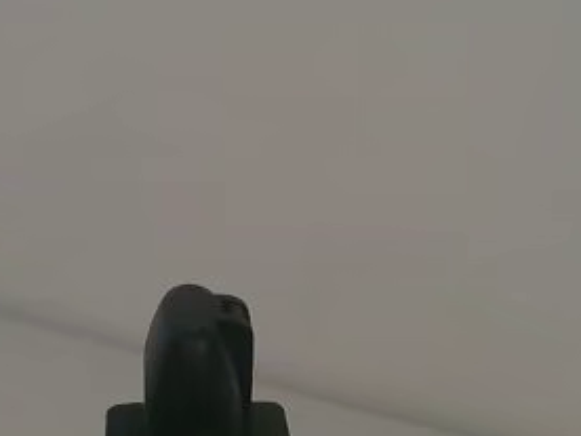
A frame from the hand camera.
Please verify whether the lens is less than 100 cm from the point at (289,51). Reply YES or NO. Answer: YES
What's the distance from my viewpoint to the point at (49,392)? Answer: About 43 cm
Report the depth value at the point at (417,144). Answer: About 42 cm
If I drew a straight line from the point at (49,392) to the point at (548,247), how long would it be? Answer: About 27 cm
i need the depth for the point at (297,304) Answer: About 46 cm
